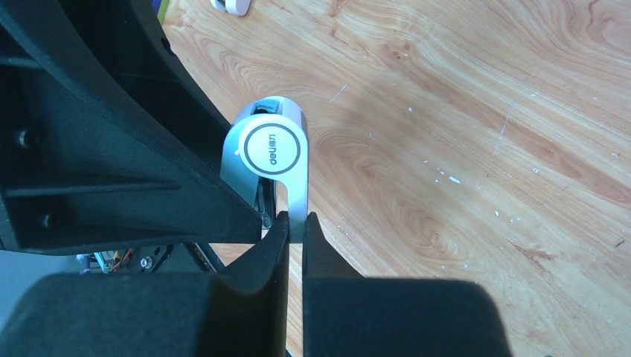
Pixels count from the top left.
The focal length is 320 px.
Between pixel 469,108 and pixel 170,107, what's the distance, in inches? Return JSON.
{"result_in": 8.7}
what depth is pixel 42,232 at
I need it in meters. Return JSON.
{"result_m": 0.109}
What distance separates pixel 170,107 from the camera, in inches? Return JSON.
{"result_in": 5.4}
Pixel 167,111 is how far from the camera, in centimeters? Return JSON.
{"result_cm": 13.9}
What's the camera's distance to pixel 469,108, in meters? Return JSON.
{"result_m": 0.254}
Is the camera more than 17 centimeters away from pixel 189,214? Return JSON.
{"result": false}
